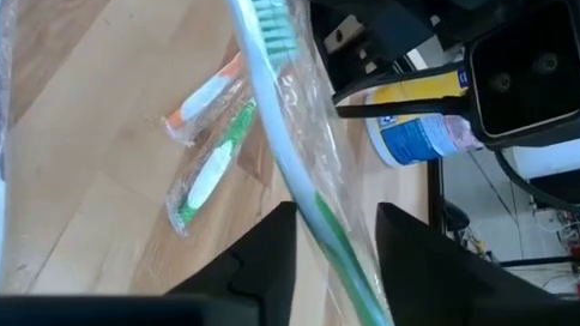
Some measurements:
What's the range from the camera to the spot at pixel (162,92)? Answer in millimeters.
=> 263 mm
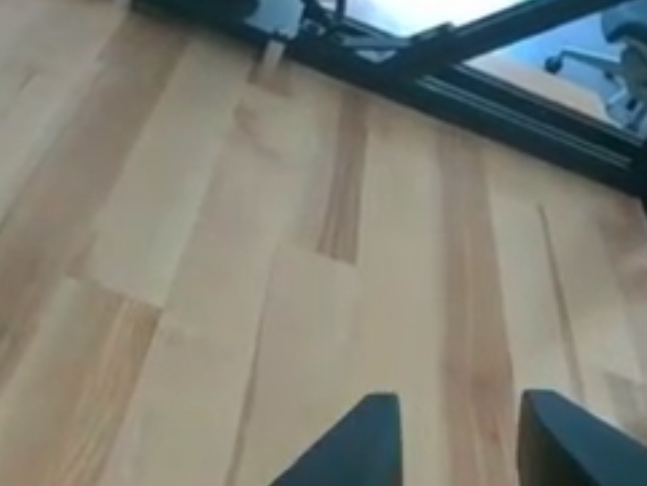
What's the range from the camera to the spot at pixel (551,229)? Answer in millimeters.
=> 581 mm
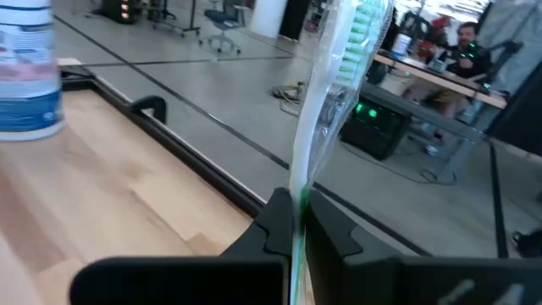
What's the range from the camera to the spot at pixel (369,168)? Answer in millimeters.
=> 2508 mm
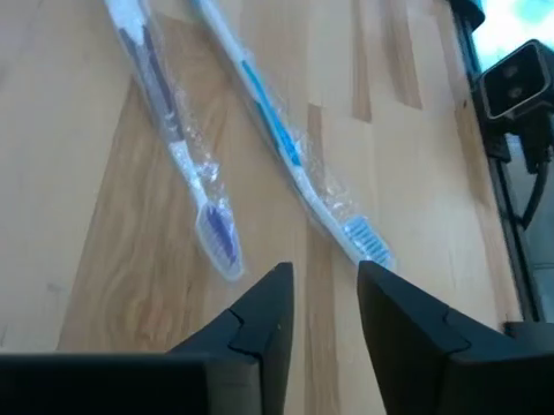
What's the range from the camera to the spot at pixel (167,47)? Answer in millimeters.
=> 189 mm
